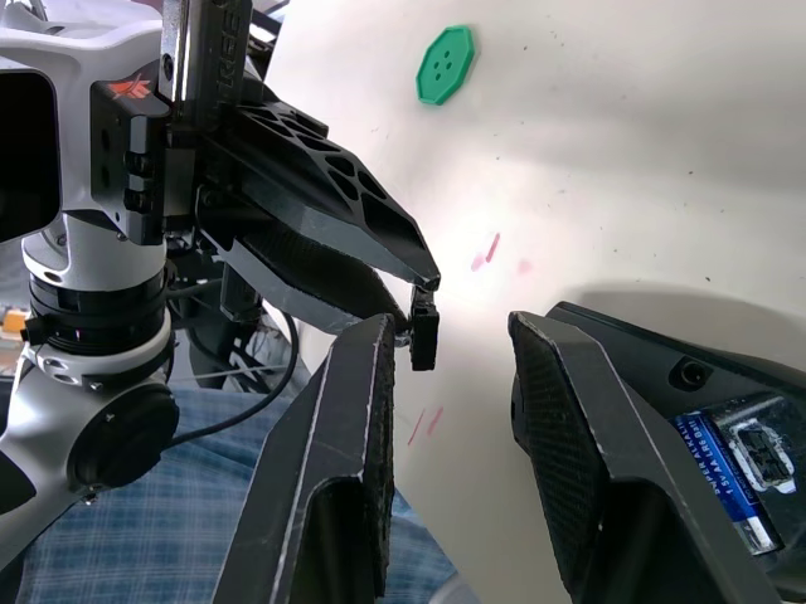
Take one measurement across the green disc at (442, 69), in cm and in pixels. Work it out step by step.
True span ≈ 4.8 cm
Edge pixels: (426, 104), (465, 25)
Apparent span = √((465 - 426)² + (104 - 25)²) = 88 px
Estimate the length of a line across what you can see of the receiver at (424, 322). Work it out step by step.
True span ≈ 1.7 cm
Edge pixels: (424, 291), (424, 370)
Apparent span = 370 - 291 = 79 px
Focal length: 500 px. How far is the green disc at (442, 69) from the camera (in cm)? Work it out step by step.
Distance from the camera = focal length · true span / apparent span = 500 · 4.8 / 88 = 27.3 cm
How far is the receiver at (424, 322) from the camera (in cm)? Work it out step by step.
Distance from the camera = focal length · true span / apparent span = 500 · 1.7 / 79 = 10.8 cm
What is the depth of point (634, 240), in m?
0.180
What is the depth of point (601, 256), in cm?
19.0
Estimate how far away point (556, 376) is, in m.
0.073
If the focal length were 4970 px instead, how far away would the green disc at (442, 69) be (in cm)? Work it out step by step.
Distance from the camera = focal length · true span / apparent span = 4970 · 4.8 / 88 = 271.1 cm
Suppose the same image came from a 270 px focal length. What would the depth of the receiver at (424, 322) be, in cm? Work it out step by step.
Distance from the camera = focal length · true span / apparent span = 270 · 1.7 / 79 = 5.8 cm
